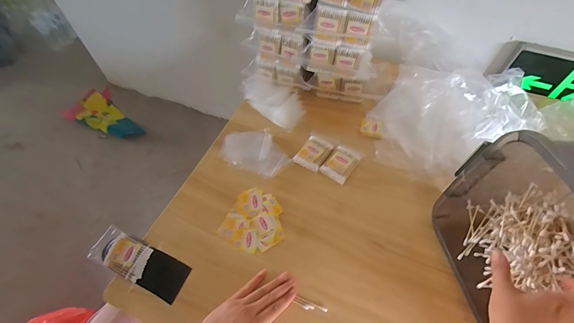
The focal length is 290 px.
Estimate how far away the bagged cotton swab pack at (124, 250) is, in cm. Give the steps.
Opposite edges: (89, 249), (141, 278)
Real size ≈ 10.6 cm
Size in pixels = √((141 − 89)² + (278 − 249)²) = 60 px
Distance = focal length × real size / size in pixels = 290 × 10.6 / 60 = 51.2 cm
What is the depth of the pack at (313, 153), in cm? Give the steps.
Opposite edges: (322, 139), (303, 166)
Real size ≈ 7.1 cm
Size in pixels = √((322 − 303)² + (166 − 139)²) = 33 px
Distance = focal length × real size / size in pixels = 290 × 7.1 / 33 = 62.4 cm
